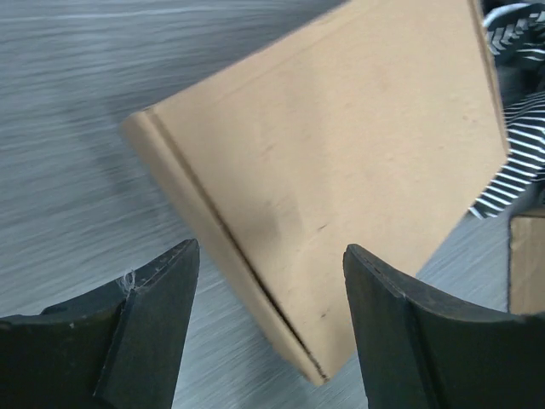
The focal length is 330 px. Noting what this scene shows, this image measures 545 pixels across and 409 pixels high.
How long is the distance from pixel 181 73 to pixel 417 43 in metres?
0.157

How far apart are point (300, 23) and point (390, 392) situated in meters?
0.236

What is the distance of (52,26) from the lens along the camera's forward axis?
16.4 cm

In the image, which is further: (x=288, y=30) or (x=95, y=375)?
(x=288, y=30)

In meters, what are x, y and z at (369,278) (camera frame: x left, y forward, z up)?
(-0.032, 0.109, -0.024)

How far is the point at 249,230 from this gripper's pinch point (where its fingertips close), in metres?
0.019

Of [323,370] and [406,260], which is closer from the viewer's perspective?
[323,370]

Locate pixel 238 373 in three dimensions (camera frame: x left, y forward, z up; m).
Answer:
(0.025, 0.236, -0.119)

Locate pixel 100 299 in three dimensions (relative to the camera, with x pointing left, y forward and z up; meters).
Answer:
(0.042, 0.081, -0.023)

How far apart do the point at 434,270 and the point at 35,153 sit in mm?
360

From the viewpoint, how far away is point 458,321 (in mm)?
58

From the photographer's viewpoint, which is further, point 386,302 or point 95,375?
point 386,302

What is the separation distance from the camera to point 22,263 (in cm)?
16.5

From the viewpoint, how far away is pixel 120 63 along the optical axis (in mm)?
181

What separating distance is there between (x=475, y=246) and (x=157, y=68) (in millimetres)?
392

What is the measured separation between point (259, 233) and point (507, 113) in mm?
369

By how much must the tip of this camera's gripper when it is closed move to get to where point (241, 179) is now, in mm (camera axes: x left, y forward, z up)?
(13, 11, 30)

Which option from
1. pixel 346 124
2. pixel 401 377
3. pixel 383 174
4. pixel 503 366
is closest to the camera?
pixel 503 366

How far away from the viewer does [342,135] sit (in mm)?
192

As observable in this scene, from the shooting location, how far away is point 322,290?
195mm

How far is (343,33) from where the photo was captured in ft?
0.612

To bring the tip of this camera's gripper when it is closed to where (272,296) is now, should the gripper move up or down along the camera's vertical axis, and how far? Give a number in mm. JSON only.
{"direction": "down", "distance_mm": 31}

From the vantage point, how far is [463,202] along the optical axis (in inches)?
10.61

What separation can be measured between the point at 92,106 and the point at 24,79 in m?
0.030

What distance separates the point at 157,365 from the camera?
98 millimetres

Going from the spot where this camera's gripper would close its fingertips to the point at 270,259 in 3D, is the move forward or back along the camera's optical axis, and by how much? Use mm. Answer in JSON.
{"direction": "forward", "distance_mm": 24}

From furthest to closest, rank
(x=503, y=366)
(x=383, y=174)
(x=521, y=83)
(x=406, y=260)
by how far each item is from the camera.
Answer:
(x=521, y=83) > (x=406, y=260) > (x=383, y=174) > (x=503, y=366)
